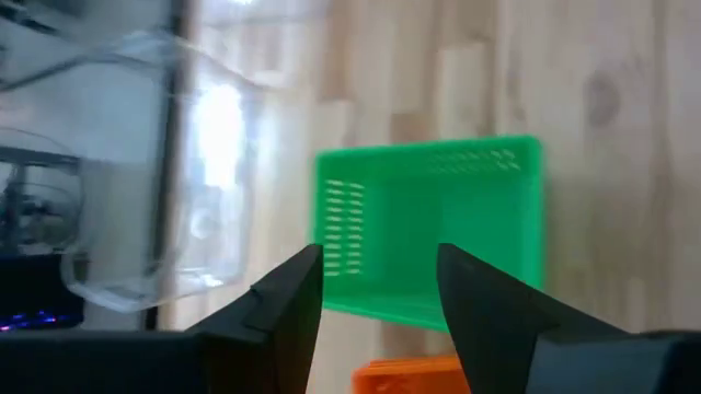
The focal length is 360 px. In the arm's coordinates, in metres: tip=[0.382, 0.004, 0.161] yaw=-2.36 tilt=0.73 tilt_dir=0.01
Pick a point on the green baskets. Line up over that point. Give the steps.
Green baskets: pixel (438, 223)
Where the gripper would land: (502, 253)
Error right in the image ≈ -0.047 m
Error up in the image ≈ 0.025 m
Image right, in the arm's axes = (cos(yaw), sin(yaw)) = (cos(-2.36), sin(-2.36)) = (-0.710, -0.704)
Image up, in the arm's axes = (-sin(yaw), cos(yaw)) = (0.704, -0.710)
Move = error right × image right + error up × image up = -0.047 × (-0.710, -0.704) + 0.025 × (0.704, -0.710) = (0.051, 0.015) m
Target = tip + move = (0.382, 0.004) + (0.051, 0.015) = (0.433, 0.019) m
Length of the move = √(0.051² + 0.015²) = 0.053 m
Lined up already (within 0.02 m)? 0.053 ≥ 0.02, so no
